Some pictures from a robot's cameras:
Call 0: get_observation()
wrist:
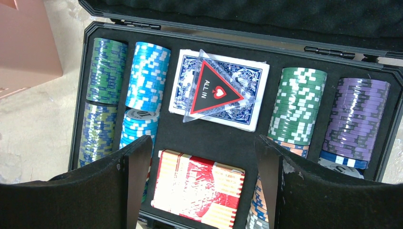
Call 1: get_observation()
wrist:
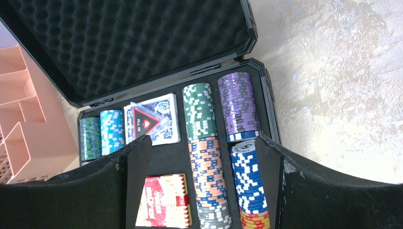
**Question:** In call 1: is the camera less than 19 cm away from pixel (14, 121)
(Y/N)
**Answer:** N

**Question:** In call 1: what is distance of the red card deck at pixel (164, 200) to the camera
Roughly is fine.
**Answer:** 26 cm

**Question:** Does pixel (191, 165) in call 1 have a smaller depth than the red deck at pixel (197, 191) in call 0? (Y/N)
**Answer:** N

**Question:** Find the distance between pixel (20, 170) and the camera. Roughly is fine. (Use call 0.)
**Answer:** 34 cm

